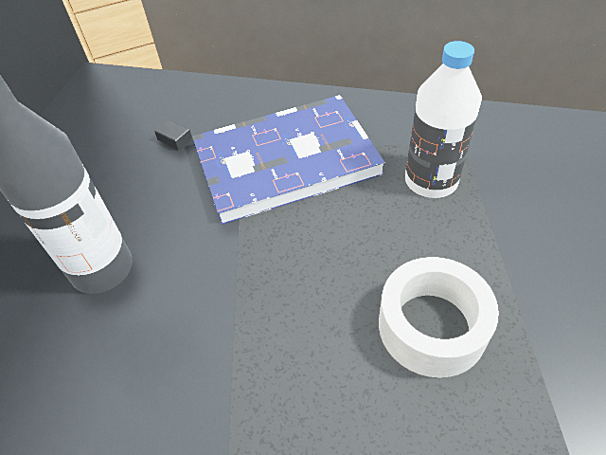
Quick one: depth of the block located at column 173, row 135? Round it.

0.73 meters

How far away from the viewer does the bottle located at column 39, row 173 sit? Round it.

0.45 meters

Say the depth of the surface at column 538, row 274. Round it.

0.58 meters

What depth would a depth sensor at the camera report for the surface at column 424, row 301? Round it.

0.56 meters

Of the surface at column 465, row 361 and the surface at column 285, row 177, which one is farther from the camera?

the surface at column 285, row 177

Guess how far the surface at column 463, row 347 is from the lens. Round it.

0.48 meters

Is the surface at column 61, row 297 more distant from the camera than 0.42 meters?

yes

What is the true 3D distance from the surface at column 463, row 347 to the surface at column 460, row 80? Round it.

0.27 meters

